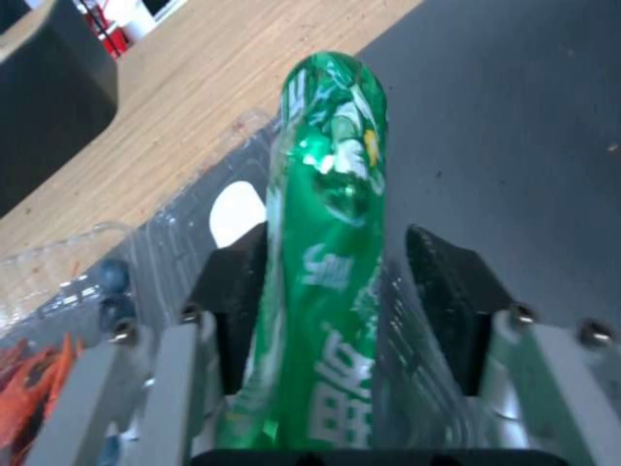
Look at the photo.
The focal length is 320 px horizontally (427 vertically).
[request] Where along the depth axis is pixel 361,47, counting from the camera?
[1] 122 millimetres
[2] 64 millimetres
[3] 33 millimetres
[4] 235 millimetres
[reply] [4] 235 millimetres
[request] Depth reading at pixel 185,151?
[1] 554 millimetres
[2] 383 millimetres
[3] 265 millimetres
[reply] [3] 265 millimetres
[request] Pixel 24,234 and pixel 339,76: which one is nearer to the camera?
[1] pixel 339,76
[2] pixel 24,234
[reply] [1] pixel 339,76
